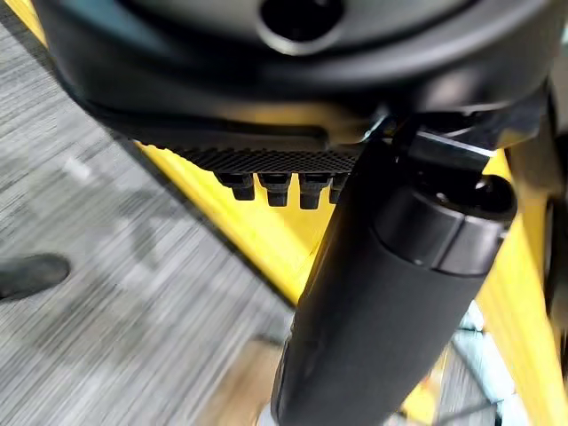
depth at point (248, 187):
15.9 centimetres
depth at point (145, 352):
57.8 centimetres
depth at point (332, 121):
5.4 centimetres
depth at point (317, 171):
10.0 centimetres
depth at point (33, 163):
51.4 centimetres
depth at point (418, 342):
6.9 centimetres
